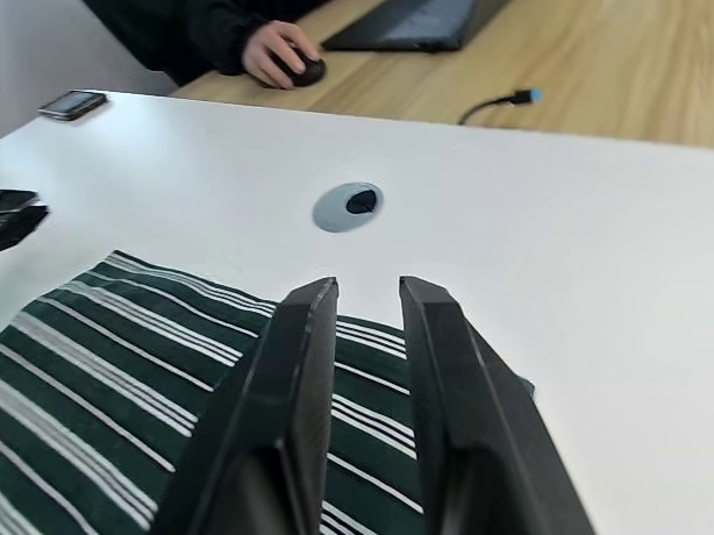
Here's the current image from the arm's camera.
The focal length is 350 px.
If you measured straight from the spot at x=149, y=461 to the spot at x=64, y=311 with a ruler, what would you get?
About 16.2 centimeters apart.
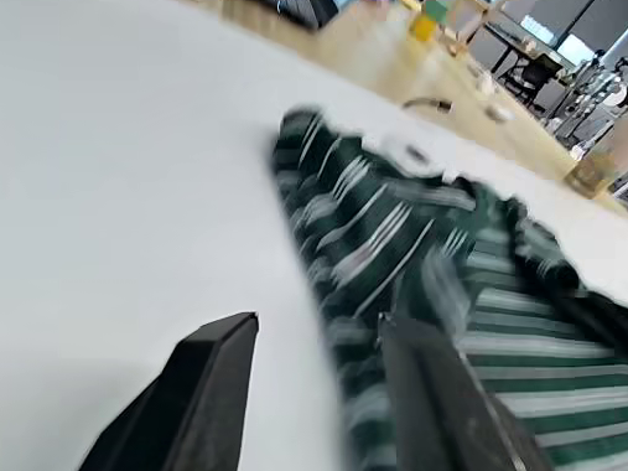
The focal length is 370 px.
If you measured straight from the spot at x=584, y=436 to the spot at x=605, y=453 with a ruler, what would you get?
About 1.6 centimeters apart.
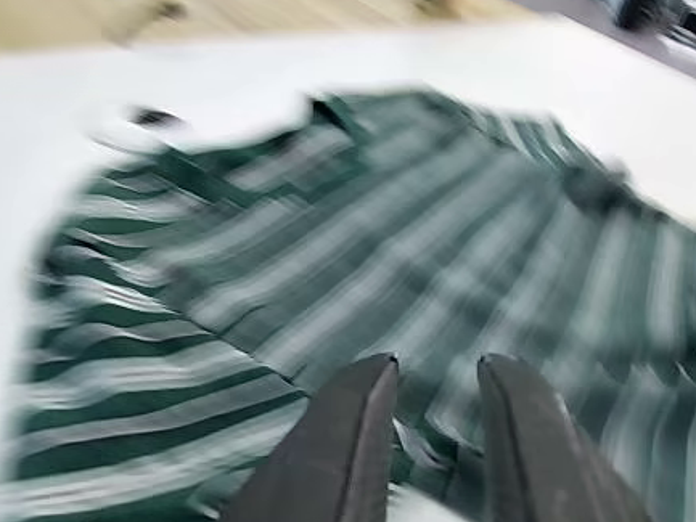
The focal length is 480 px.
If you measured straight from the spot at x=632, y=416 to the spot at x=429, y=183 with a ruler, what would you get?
About 20.4 centimeters apart.
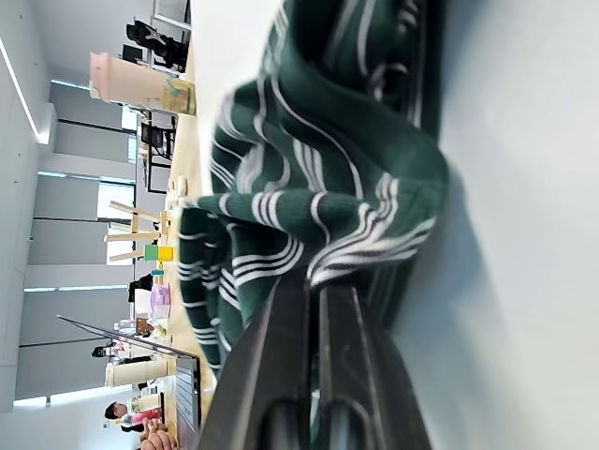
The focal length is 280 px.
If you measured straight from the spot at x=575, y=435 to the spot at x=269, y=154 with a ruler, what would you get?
About 14.6 centimeters apart.
